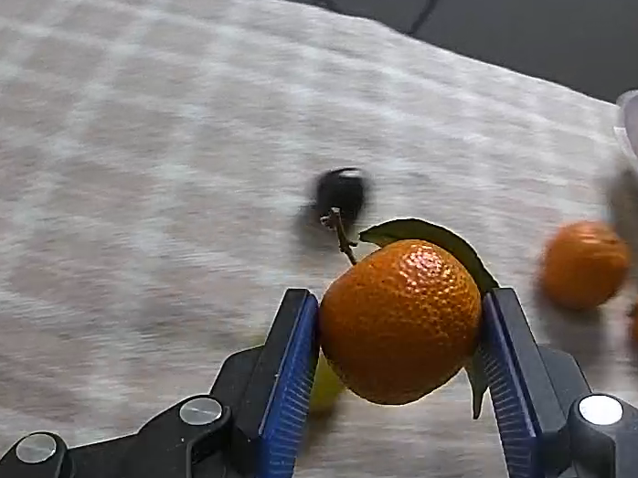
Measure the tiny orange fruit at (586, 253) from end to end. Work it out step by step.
Real span ≈ 3.8 cm
Endpoints: (579, 310), (591, 222)
Apparent span = √((591 − 579)² + (310 − 222)²) = 89 px
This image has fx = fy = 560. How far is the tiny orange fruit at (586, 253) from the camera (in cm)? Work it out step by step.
Depth = focal length × real span ÷ apparent span = 560 × 3.8 ÷ 89 = 23.9 cm
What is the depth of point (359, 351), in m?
0.106
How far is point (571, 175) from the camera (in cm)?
31.6
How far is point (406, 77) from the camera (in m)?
0.327
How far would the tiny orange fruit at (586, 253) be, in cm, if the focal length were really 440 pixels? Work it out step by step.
Depth = focal length × real span ÷ apparent span = 440 × 3.8 ÷ 89 = 18.8 cm
